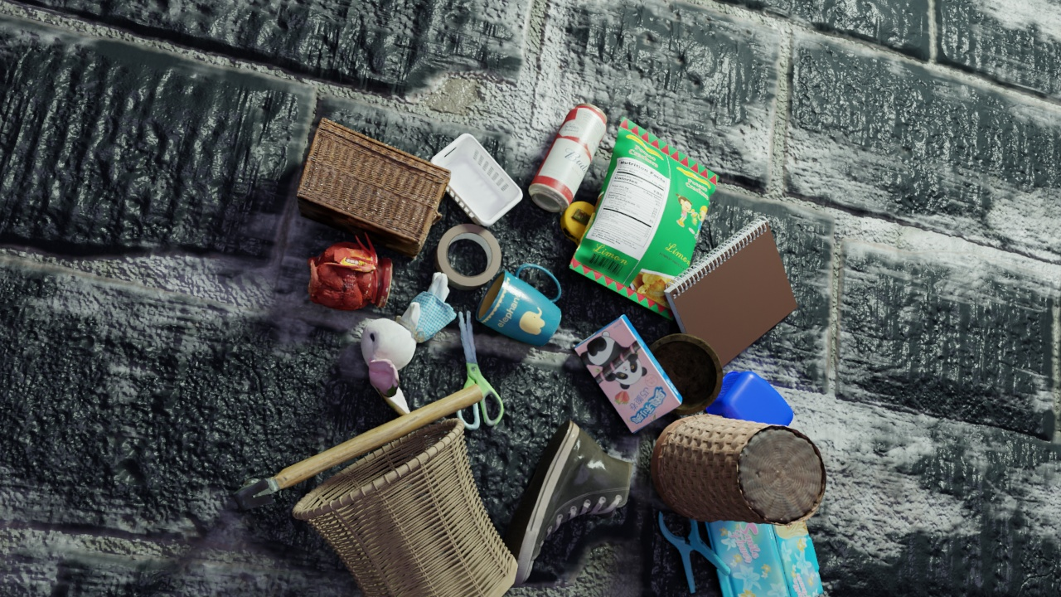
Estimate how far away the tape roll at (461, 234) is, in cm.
111.2
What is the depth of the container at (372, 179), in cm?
105.4
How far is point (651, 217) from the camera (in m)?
1.11
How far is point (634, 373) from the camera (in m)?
1.10
